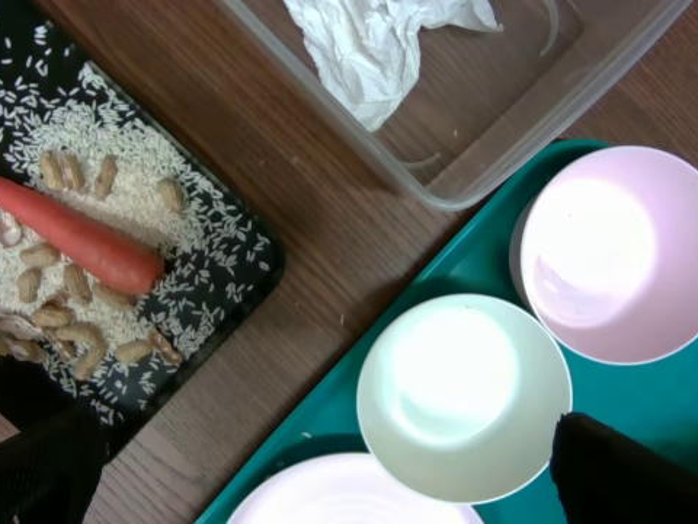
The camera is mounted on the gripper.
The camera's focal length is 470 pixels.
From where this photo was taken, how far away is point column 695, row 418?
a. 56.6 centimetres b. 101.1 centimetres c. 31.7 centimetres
c

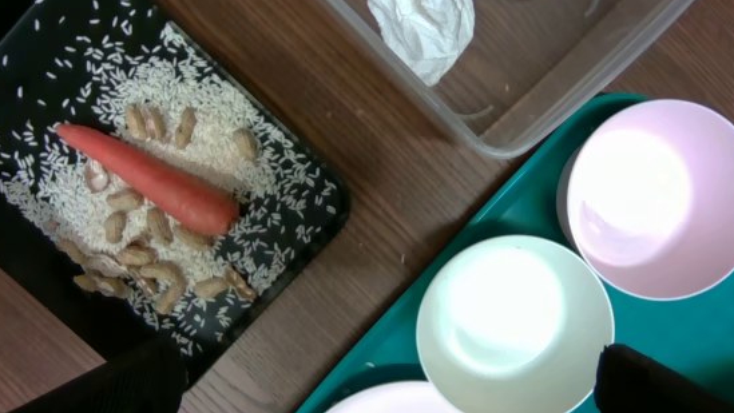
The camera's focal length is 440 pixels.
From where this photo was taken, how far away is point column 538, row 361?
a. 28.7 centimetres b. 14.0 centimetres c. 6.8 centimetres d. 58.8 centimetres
a

